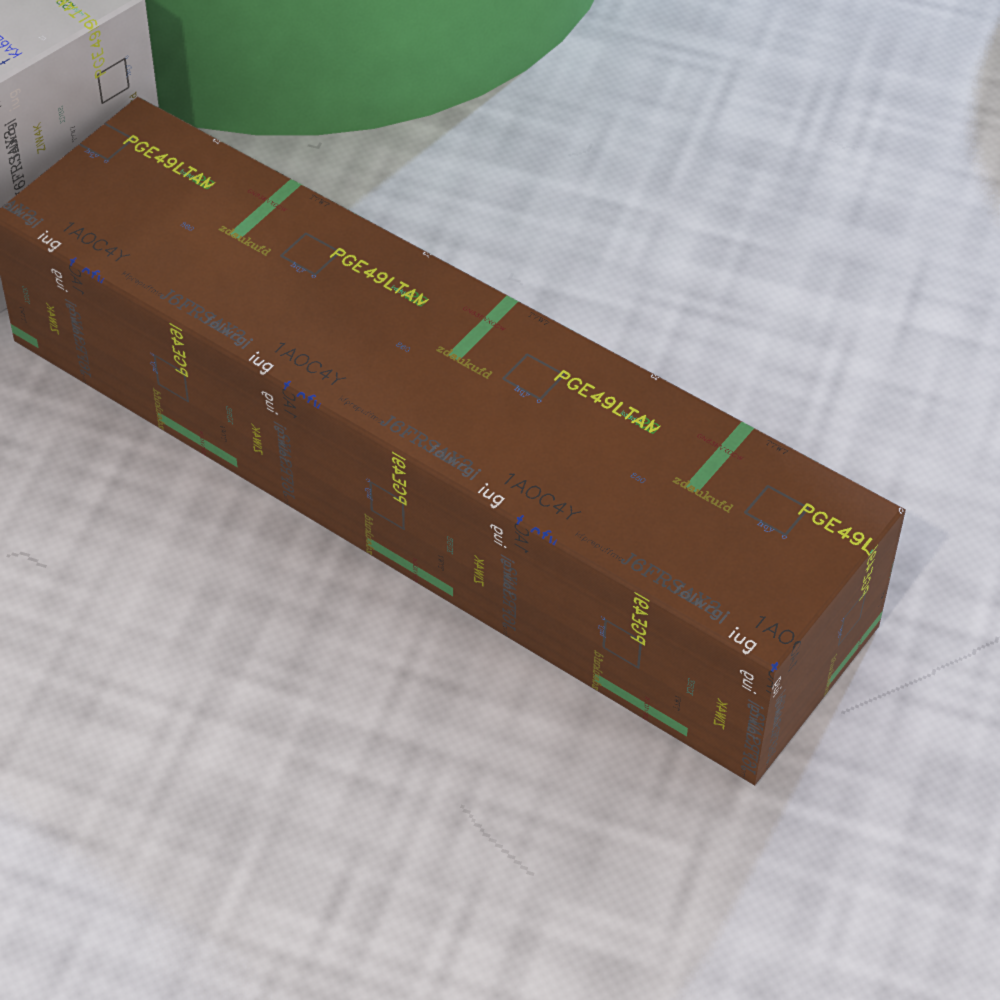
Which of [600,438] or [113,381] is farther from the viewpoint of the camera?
[113,381]

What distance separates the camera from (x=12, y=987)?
0.45 meters

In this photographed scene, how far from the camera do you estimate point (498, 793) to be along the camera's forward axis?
473 millimetres

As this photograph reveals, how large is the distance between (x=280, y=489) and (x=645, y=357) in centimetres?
9.0

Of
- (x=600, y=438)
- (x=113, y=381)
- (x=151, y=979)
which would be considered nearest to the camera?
(x=151, y=979)

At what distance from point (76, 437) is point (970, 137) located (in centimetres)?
22.8

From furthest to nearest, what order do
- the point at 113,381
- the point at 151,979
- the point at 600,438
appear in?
the point at 113,381 → the point at 600,438 → the point at 151,979

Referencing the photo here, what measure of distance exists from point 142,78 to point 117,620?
12.5 centimetres

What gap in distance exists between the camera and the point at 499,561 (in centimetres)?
47.8

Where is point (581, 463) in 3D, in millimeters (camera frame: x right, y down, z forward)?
(16, -7, 473)

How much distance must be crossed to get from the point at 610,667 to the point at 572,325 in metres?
0.10

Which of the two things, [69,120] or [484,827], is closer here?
[484,827]

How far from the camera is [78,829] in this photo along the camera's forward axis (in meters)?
0.47

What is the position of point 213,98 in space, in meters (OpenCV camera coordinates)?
(-0.068, -0.096, 0.581)

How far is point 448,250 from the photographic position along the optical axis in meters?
0.56

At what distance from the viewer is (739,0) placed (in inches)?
24.49

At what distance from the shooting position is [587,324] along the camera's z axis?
551 mm

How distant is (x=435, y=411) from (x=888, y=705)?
108mm

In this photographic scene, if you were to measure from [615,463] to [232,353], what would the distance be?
8.1 centimetres

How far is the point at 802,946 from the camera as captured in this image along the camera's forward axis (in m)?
0.45

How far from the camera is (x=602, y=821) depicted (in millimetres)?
469

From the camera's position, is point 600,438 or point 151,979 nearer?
point 151,979

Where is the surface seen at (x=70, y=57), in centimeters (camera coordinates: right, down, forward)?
(-9.1, -9.4, 51.8)
